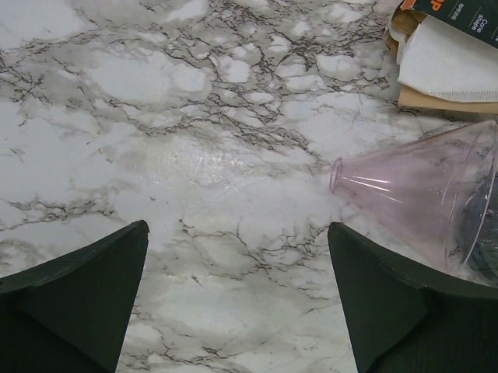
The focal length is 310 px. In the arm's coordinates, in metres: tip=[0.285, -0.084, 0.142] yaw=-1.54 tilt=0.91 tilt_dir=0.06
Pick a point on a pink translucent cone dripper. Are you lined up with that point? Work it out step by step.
Pink translucent cone dripper: pixel (426, 188)
Going straight down, the gripper lands at: (249, 215)
Error right in the image: about 0.158 m
Error up in the image: about 0.025 m
Image right, in the arm's axes = (cos(yaw), sin(yaw)) = (cos(-1.54), sin(-1.54)) = (0.031, -1.000)
Image up, in the arm's axes = (-sin(yaw), cos(yaw)) = (1.000, 0.031)
Move = error right * image right + error up * image up = 0.158 * (0.031, -1.000) + 0.025 * (1.000, 0.031) = (0.030, -0.157) m
Goal = tip + move = (0.285, -0.084) + (0.030, -0.157) = (0.315, -0.241) m
Length of the move = sqrt(0.030^2 + (-0.157)^2) = 0.160 m
Lined up (within 0.02 m)? 0.160 >= 0.02, so no
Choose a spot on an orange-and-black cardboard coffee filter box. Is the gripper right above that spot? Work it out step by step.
Orange-and-black cardboard coffee filter box: pixel (475, 17)
Going straight down, the gripper lands at: (249, 215)
Error right in the image: about 0.162 m
Error up in the image: about 0.143 m
Image right, in the arm's axes = (cos(yaw), sin(yaw)) = (cos(-1.54), sin(-1.54)) = (0.031, -1.000)
Image up, in the arm's axes = (-sin(yaw), cos(yaw)) = (1.000, 0.031)
Move = error right * image right + error up * image up = 0.162 * (0.031, -1.000) + 0.143 * (1.000, 0.031) = (0.148, -0.158) m
Goal = tip + move = (0.285, -0.084) + (0.148, -0.158) = (0.433, -0.242) m
Length of the move = sqrt(0.148^2 + (-0.158)^2) = 0.216 m
Lined up (within 0.02 m)? 0.216 >= 0.02, so no
